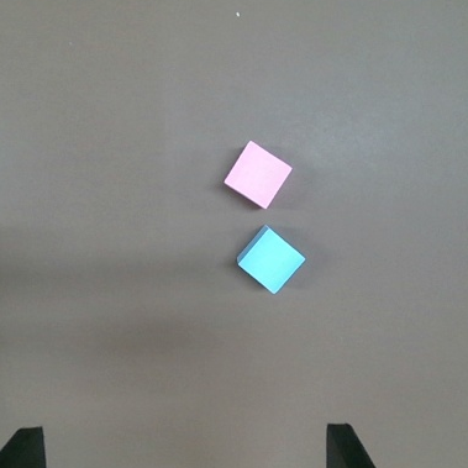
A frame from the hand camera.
Compared to 0.03 m, is the pink block seen at (257, 177) wider?
a) Yes b) No
-> a
